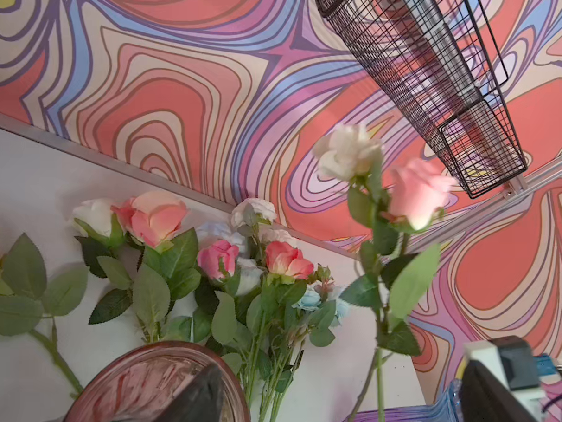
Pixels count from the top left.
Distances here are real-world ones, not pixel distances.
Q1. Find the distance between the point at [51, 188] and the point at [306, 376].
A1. Between the point at [51, 188] and the point at [306, 376], the distance is 17.4 inches.

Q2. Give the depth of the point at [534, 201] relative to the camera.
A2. The scene depth at the point at [534, 201] is 27.8 inches.

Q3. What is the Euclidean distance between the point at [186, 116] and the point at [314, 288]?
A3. Measured point to point, the point at [186, 116] and the point at [314, 288] are 13.2 inches apart.

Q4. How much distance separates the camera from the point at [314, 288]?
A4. The distance between the camera and the point at [314, 288] comes out to 21.8 inches.

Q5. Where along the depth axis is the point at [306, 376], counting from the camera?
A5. In camera coordinates, the point at [306, 376] has a depth of 21.1 inches.

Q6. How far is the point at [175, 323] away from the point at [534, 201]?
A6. Taking depth into account, the point at [175, 323] and the point at [534, 201] are 33.7 inches apart.

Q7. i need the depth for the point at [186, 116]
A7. The point at [186, 116] is at a depth of 19.8 inches.

